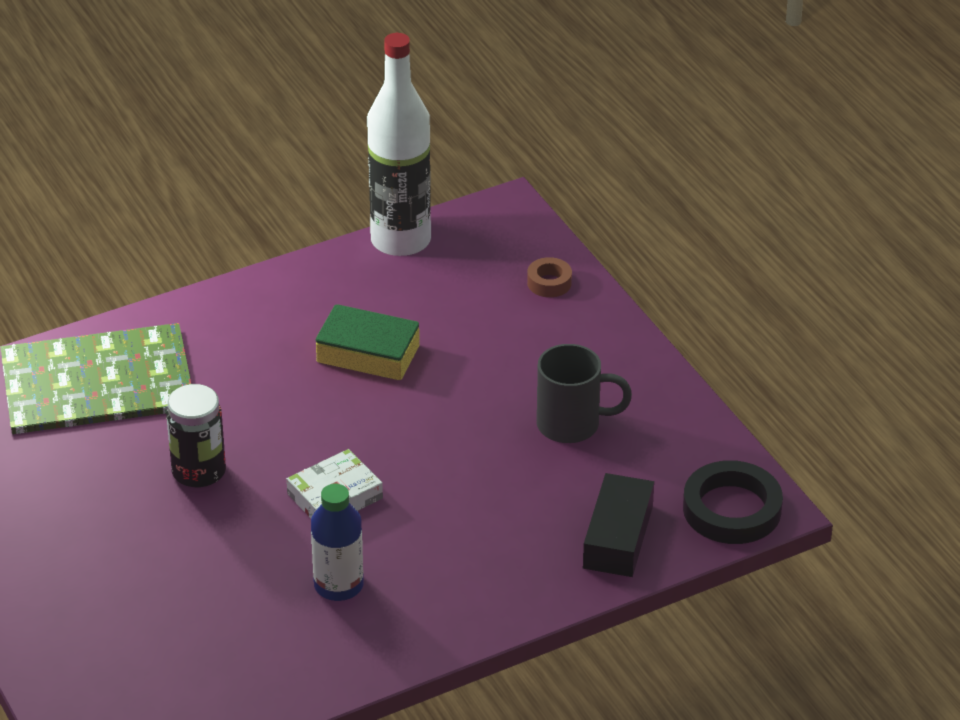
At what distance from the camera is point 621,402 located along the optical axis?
3309mm

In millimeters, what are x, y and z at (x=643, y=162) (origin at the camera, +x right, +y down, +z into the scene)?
(278, -336, 4857)

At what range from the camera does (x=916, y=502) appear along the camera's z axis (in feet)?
13.89

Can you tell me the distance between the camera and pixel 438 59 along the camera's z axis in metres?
5.08

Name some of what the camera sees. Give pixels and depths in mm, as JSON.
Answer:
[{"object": "box", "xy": [335, 472], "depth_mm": 3238}]

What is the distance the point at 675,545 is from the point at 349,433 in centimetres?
41.4

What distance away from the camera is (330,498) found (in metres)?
3.05

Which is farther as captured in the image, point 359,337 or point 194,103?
point 194,103

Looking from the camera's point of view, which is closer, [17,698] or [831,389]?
[17,698]

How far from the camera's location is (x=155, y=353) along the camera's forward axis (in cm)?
341.5

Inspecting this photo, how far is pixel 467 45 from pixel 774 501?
81.53 inches

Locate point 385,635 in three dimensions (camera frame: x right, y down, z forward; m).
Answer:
(-0.102, 0.298, 3.084)

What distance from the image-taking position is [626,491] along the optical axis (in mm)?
3197

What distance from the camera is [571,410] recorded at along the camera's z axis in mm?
3280

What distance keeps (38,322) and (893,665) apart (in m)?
1.48

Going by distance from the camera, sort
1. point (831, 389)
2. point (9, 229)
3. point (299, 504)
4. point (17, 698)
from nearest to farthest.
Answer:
1. point (17, 698)
2. point (299, 504)
3. point (831, 389)
4. point (9, 229)

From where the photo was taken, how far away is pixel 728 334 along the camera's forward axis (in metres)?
4.52

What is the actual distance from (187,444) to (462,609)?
36.8cm
